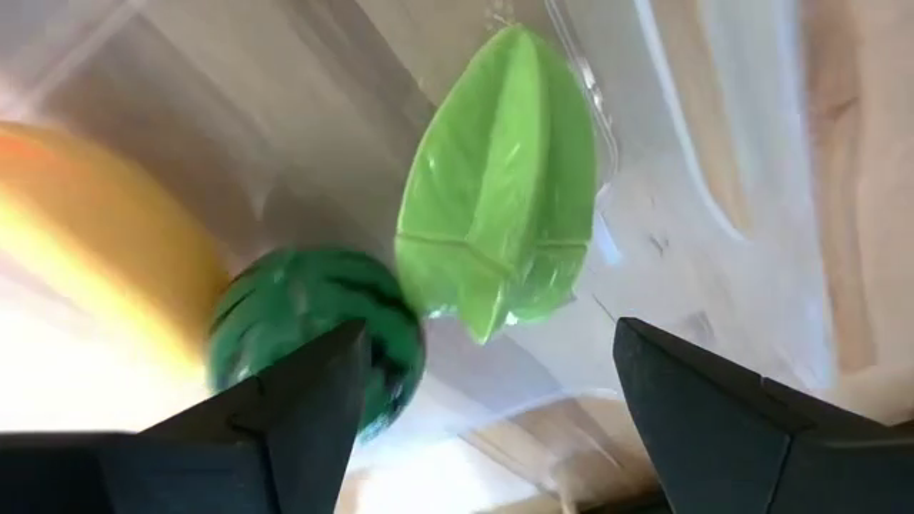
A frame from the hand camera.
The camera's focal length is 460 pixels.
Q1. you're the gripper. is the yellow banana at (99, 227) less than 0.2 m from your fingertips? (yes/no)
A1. yes

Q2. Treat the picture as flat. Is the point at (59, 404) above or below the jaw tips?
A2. below

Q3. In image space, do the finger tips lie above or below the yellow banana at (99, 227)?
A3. below

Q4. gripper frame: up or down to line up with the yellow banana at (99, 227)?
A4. up

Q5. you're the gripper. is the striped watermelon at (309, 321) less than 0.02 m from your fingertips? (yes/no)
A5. no

